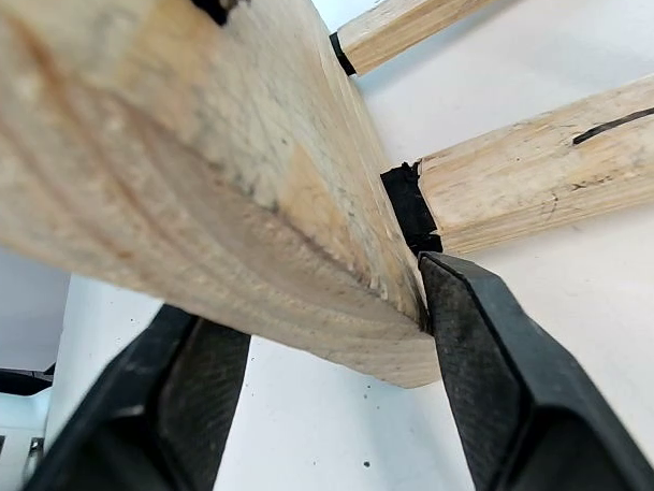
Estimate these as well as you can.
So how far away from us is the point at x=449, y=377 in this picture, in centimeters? Looks like 7.6 cm.
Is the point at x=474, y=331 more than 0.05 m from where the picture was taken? yes
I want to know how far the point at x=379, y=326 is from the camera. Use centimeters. The depth is 7.3 cm.
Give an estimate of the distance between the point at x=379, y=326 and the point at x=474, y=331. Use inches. Best guess: 0.8 in.
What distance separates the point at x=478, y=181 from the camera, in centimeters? About 10.9 cm.
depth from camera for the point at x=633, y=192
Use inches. I'd say 3.8 in.
